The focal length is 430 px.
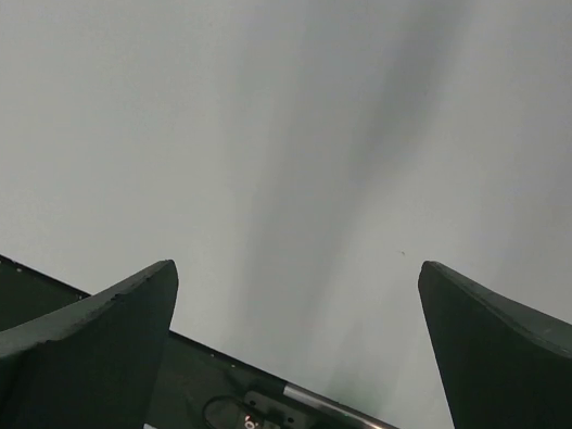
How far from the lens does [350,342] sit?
377mm

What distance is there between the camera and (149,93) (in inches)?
14.41

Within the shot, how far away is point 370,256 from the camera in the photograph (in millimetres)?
350

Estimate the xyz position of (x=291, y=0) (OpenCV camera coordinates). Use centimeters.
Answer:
(0.4, -15.9, 31.4)

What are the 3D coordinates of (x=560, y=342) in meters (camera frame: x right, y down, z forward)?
(0.049, 0.023, 0.074)

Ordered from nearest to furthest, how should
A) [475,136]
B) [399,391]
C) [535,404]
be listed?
[535,404] → [475,136] → [399,391]

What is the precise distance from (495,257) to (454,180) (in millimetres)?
70

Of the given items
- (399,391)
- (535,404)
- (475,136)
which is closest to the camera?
(535,404)

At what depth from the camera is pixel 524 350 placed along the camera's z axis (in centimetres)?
7.9

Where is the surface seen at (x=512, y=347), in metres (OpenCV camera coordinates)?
(0.046, 0.027, 0.083)

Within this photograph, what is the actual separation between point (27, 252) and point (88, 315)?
1.393 ft

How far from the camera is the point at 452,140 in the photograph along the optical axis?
30.8 cm

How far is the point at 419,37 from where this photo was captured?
29.6cm

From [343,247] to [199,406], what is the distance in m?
0.23

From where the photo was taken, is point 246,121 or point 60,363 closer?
point 60,363

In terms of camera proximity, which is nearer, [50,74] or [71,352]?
[71,352]

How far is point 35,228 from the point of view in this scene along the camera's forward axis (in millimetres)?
442

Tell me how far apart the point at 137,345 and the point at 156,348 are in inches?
0.61

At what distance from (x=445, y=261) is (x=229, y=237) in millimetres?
184

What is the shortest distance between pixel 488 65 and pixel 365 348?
0.25m

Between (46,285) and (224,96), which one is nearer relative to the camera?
(224,96)

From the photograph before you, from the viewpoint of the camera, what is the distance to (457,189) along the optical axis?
316mm

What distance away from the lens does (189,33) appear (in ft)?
1.12
